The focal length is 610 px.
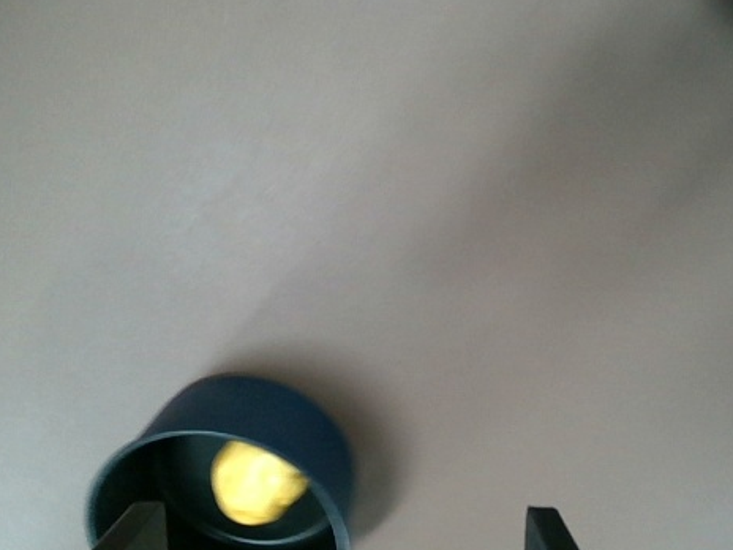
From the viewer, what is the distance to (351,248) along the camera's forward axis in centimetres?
39.7

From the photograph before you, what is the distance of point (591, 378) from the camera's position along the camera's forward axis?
40.0 cm

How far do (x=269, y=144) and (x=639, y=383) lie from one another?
286mm

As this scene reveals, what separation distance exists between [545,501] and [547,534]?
338mm

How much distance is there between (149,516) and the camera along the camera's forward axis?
14.0 cm

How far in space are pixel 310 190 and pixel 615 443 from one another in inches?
10.60

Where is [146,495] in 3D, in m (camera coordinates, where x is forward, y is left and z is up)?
(0.439, 0.158, -0.159)

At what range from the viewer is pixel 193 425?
370 mm

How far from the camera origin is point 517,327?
1.303 ft

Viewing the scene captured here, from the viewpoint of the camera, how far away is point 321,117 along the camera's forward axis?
0.37 metres

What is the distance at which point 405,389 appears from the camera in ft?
1.38

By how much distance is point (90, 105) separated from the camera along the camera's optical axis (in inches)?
15.43

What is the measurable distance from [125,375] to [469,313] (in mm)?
253

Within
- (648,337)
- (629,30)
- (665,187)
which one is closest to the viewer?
(629,30)

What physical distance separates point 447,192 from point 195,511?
0.993 ft

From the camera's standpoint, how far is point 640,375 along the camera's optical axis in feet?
1.30

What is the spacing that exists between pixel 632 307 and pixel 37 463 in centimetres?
46.1

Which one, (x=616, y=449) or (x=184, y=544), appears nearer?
(x=616, y=449)

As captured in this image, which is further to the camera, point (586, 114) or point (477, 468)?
point (477, 468)

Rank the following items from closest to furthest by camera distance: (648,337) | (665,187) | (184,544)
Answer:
(665,187), (648,337), (184,544)

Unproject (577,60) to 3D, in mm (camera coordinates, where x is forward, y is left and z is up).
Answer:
(345, -120, 121)

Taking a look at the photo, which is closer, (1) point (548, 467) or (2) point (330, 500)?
(2) point (330, 500)

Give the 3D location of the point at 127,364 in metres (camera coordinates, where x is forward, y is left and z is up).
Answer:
(0.446, 0.173, -0.065)
